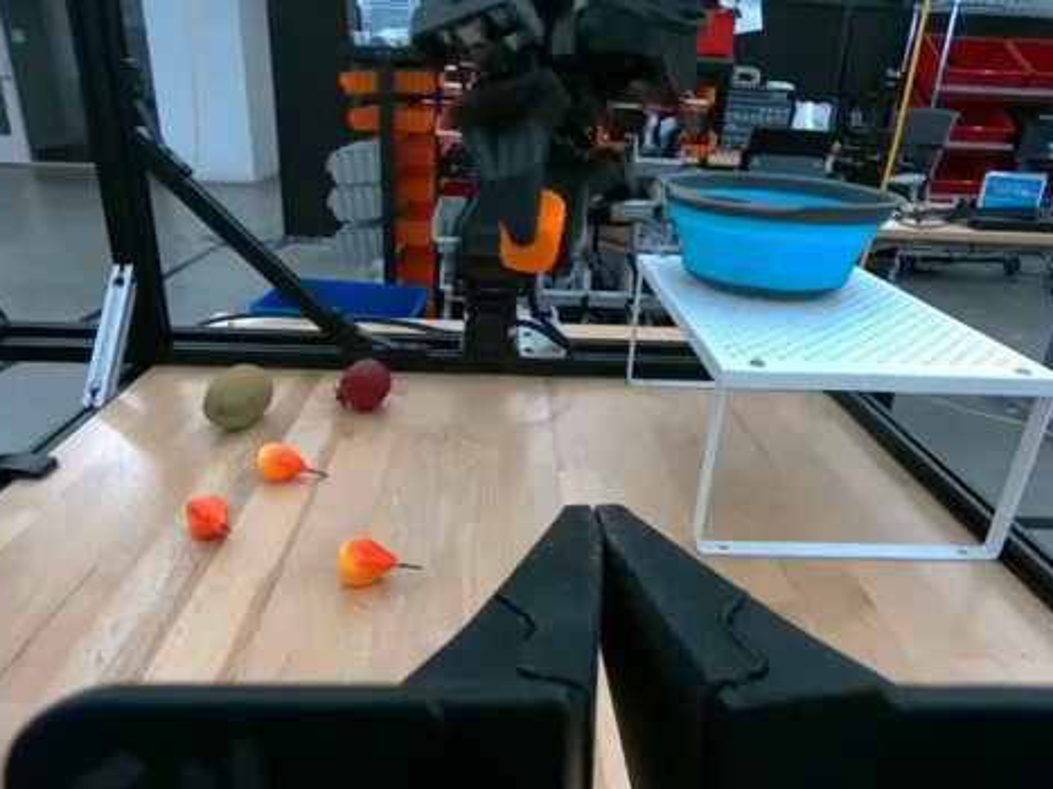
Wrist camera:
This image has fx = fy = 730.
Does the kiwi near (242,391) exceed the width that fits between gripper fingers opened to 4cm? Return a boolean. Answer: True
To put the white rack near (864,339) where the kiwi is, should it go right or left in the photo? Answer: left
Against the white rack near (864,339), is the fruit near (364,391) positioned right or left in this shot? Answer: left
